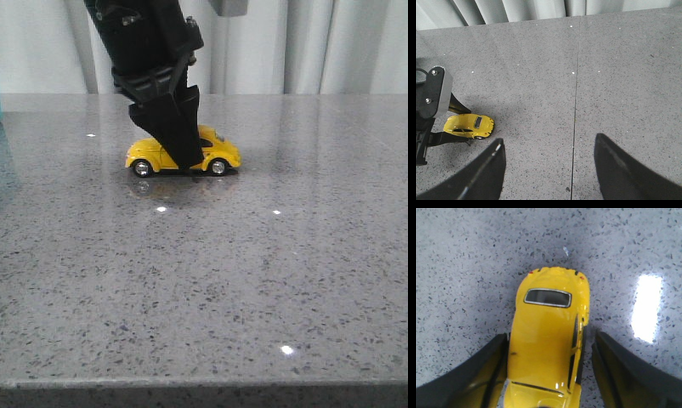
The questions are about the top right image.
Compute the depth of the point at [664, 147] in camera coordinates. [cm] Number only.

34.0

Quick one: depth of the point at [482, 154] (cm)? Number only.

9.2

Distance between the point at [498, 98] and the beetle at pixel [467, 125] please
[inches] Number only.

4.0

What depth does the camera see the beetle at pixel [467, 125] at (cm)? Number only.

39.4

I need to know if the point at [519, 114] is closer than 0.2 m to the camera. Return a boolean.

false

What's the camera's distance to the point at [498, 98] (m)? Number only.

0.472

